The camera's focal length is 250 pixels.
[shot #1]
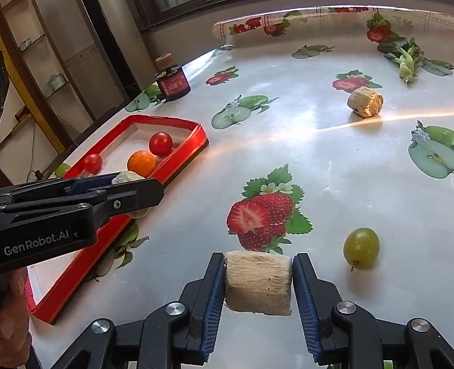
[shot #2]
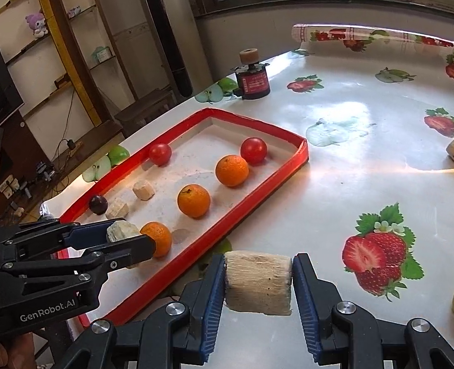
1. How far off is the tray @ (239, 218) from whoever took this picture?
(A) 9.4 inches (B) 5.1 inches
(A)
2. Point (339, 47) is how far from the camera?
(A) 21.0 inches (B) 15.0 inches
(A)
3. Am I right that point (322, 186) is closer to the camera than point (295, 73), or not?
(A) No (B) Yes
(B)
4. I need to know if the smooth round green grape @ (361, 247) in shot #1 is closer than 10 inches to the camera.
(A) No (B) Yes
(B)
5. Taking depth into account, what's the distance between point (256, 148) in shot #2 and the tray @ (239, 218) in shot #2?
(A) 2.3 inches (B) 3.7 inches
(B)
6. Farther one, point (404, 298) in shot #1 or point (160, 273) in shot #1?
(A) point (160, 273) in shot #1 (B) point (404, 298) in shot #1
(A)
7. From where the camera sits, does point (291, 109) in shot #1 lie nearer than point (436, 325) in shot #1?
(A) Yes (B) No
(B)
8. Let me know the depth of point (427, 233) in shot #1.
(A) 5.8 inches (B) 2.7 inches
(A)
